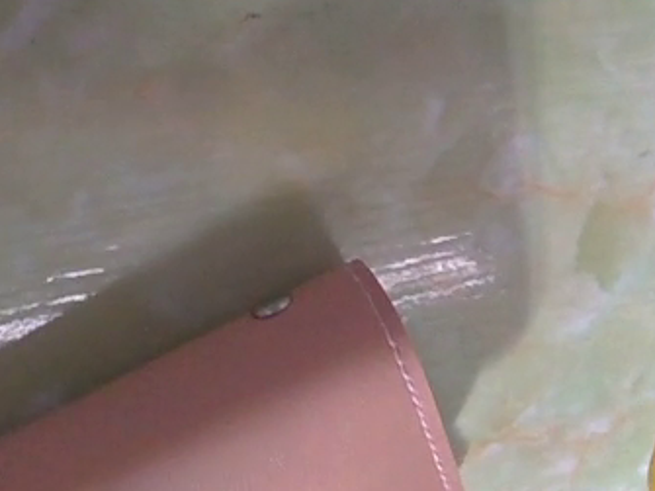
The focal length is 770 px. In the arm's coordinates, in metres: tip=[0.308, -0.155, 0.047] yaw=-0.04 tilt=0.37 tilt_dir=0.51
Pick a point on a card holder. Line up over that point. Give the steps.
Card holder: pixel (204, 472)
Going straight down, the gripper lands at: (223, 309)
Gap right in the picture ≈ -0.005 m
Gap up in the picture ≈ -0.019 m
Picture right, in the arm's axes = (cos(yaw), sin(yaw)) = (cos(-0.04), sin(-0.04)) = (0.999, -0.040)
Picture up, in the arm's axes = (-sin(yaw), cos(yaw)) = (0.040, 0.999)
Move = gap right × picture right + gap up × picture up = -0.005 × (0.999, -0.040) + (-0.019) × (0.040, 0.999) = (-0.006, -0.019) m
Goal = tip + move = (0.308, -0.155) + (-0.006, -0.019) = (0.302, -0.174) m
Distance to move = √((-0.006)² + (-0.019)²) = 0.01992 m
Lined up before moving (within 0.02 m)? 0.01992 < 0.02, so yes
